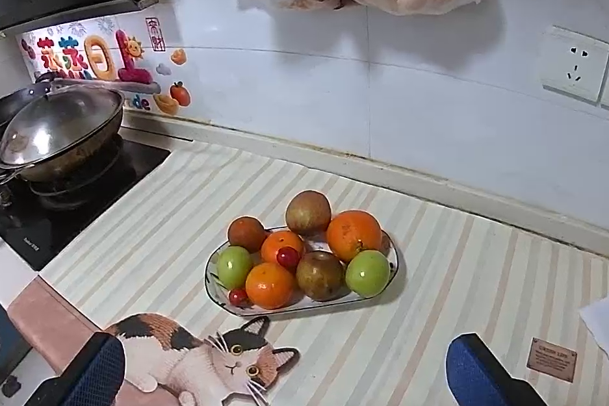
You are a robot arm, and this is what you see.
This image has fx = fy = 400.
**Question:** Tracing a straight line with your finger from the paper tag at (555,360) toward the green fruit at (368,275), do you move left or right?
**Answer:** left

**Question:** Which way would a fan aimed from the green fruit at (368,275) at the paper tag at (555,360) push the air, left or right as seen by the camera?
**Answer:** right

